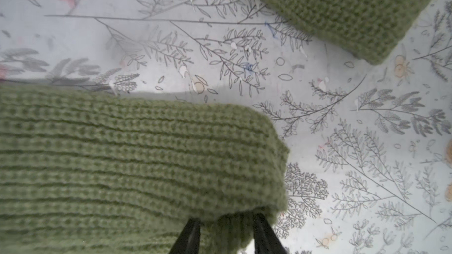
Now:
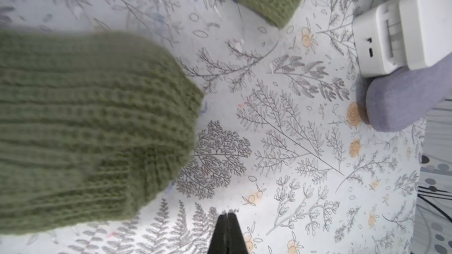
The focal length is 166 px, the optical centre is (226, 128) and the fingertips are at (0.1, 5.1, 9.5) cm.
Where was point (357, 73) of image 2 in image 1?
out of view
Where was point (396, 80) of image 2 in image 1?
out of view
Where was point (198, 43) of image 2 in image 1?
[282, 87]
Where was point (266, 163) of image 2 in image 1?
[343, 206]
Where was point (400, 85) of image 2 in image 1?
out of view
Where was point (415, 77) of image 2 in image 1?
out of view
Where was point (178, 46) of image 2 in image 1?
[264, 92]
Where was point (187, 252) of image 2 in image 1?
out of view
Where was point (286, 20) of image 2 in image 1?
[385, 58]
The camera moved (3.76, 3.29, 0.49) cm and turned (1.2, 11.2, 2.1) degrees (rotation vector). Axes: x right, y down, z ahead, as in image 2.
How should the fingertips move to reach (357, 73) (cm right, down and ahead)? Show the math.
Same point in image 1: out of view, so can't triangulate
Estimated depth ≈ 19.5 cm
Right of the camera ≈ 15.4 cm
Down from the camera ≈ -6.1 cm
From the fingertips = (right, down, depth) - fingertips = (15.4, -6.1, 19.5) - (0.1, 5.1, 9.5) = (15.3, -11.2, 10.0) cm
Would the fingertips close on that exact spot? no
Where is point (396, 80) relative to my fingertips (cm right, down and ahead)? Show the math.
Same point in image 1: out of view, so can't triangulate
Estimated depth ≈ 17.2 cm
Right of the camera ≈ 17.7 cm
Down from the camera ≈ -4.7 cm
From the fingertips = (right, down, depth) - fingertips = (17.7, -4.7, 17.2) - (0.1, 5.1, 9.5) = (17.6, -9.8, 7.7) cm
Would the fingertips close on that exact spot? no
